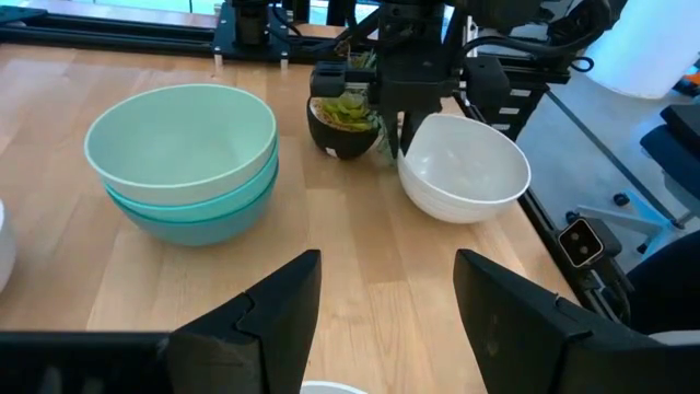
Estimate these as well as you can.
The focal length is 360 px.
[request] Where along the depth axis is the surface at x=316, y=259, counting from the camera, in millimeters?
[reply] The depth is 95mm.
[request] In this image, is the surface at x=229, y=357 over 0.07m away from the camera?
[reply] no
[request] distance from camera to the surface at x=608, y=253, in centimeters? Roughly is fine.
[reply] Depth: 37cm.
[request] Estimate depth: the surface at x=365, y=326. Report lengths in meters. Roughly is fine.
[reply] 0.32m.
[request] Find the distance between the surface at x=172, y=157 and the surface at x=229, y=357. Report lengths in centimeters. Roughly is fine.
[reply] About 36cm, straight-line.
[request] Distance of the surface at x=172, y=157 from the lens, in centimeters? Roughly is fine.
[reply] The camera is 36cm from the surface at x=172, y=157.
